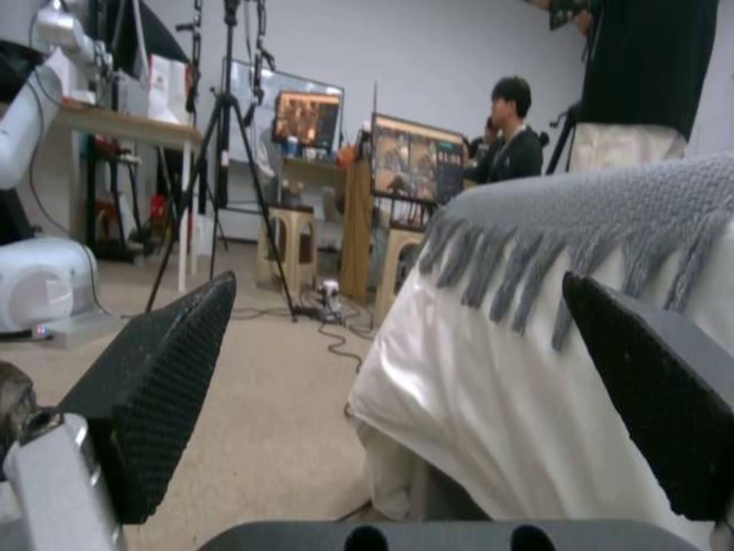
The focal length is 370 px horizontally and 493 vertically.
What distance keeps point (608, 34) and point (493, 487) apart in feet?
3.696

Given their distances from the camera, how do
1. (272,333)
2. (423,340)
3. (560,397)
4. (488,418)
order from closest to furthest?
1. (560,397)
2. (488,418)
3. (423,340)
4. (272,333)

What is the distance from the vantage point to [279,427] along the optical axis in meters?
1.030

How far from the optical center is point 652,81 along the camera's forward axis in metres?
1.019

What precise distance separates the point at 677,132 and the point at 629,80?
164 mm

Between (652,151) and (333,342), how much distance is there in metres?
1.297

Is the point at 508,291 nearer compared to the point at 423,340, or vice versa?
the point at 508,291

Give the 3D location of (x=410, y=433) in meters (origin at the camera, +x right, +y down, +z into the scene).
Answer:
(0.066, 0.184, 0.582)

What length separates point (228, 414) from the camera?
105.9cm

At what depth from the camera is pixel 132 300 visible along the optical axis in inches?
74.55

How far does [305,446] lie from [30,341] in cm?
110.1

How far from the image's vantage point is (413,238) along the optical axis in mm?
2004

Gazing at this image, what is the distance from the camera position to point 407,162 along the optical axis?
7.000 ft

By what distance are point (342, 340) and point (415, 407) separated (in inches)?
50.12

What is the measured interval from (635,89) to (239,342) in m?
1.537

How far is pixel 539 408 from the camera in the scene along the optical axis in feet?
1.168

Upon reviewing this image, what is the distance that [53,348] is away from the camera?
1287mm

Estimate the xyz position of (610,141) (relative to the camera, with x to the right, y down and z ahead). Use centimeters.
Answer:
(70.5, -29.5, 107.6)

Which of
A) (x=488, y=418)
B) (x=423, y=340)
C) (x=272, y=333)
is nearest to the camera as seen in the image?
(x=488, y=418)

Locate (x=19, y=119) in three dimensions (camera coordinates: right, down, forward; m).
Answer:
(-1.260, -0.425, 1.342)

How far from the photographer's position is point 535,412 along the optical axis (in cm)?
36.0

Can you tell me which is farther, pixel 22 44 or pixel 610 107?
pixel 22 44

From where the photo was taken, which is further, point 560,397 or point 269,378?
point 269,378
